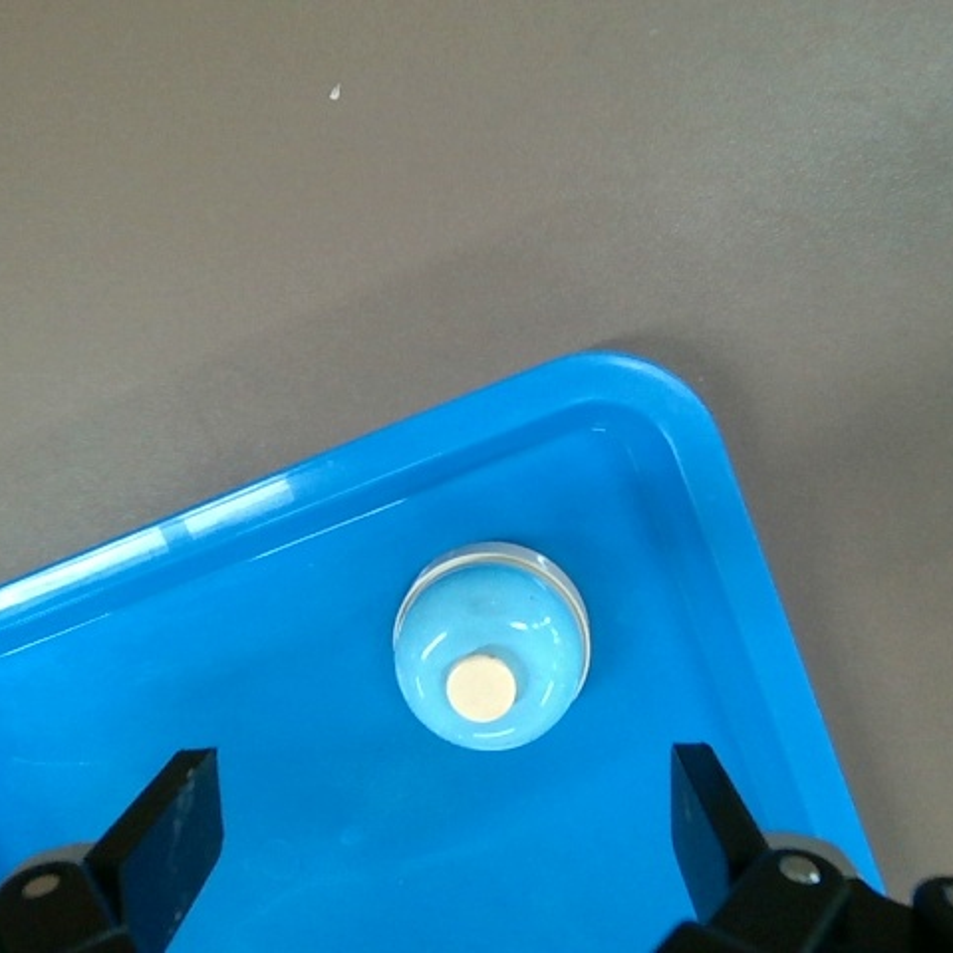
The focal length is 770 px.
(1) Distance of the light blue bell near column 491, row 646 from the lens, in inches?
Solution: 8.7 in
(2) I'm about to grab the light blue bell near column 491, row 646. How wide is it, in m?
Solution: 0.061 m
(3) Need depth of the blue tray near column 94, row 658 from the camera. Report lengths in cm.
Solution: 27.4 cm
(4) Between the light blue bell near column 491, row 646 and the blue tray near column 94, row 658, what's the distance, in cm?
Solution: 15.3 cm
